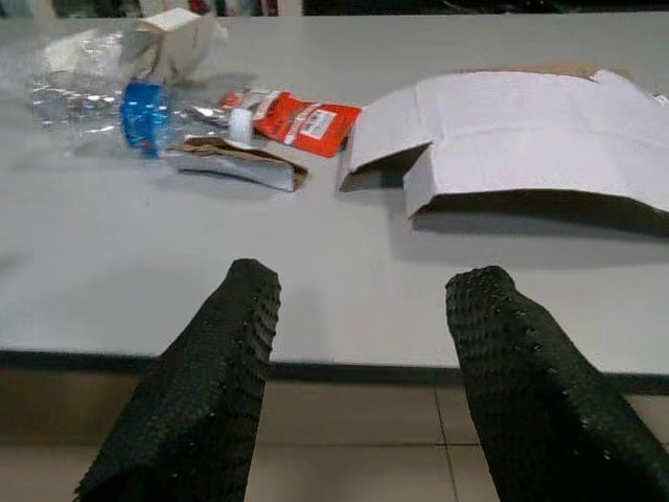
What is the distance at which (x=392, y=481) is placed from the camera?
2.645 feet

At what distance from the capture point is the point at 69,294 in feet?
0.710

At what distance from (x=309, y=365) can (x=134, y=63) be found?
305 millimetres

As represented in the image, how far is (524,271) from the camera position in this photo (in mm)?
222

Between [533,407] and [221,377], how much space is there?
4.8 cm

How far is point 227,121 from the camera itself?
0.321 m

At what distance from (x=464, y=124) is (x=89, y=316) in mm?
232

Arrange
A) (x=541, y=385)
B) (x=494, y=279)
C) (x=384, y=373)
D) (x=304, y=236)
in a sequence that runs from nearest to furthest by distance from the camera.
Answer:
(x=541, y=385)
(x=494, y=279)
(x=384, y=373)
(x=304, y=236)

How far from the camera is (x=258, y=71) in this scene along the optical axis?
497 mm

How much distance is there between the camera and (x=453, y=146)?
0.794 ft

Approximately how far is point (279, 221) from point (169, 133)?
117 mm

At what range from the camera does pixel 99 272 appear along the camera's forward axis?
0.750ft

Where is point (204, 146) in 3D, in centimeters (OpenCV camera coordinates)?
(-8.4, -6.6, 28.2)

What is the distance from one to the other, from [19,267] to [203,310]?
8.55 inches

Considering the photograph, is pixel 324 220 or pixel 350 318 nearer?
pixel 350 318

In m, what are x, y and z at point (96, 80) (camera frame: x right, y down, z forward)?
(-0.186, -0.132, 0.336)

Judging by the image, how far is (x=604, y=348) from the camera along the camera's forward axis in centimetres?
18.0

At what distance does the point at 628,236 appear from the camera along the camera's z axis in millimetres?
238

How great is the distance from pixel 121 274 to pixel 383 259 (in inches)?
5.57

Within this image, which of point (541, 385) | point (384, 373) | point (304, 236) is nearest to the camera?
point (541, 385)

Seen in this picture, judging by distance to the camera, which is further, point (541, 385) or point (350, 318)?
point (350, 318)

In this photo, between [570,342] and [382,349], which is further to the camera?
[382,349]

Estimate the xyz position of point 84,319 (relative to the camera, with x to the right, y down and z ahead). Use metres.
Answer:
(-0.119, 0.035, 0.204)
